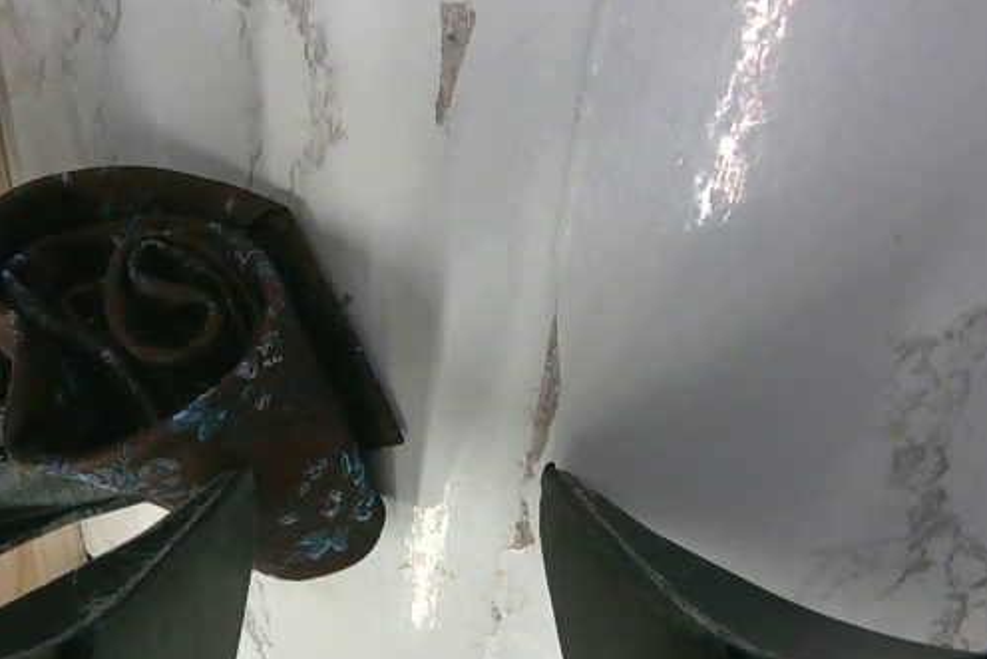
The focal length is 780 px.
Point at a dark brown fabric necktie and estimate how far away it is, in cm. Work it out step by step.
Pixel: (158, 303)
Opposite edges: (15, 457), (336, 302)
Span in the image = √((336 - 15)² + (457 - 302)²) = 356 px
True span ≈ 7.2 cm
Depth = focal length × true span / span in the image = 780 × 7.2 / 356 = 15.8 cm
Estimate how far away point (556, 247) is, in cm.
13.3
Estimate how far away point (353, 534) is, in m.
0.18
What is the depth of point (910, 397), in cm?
10.4
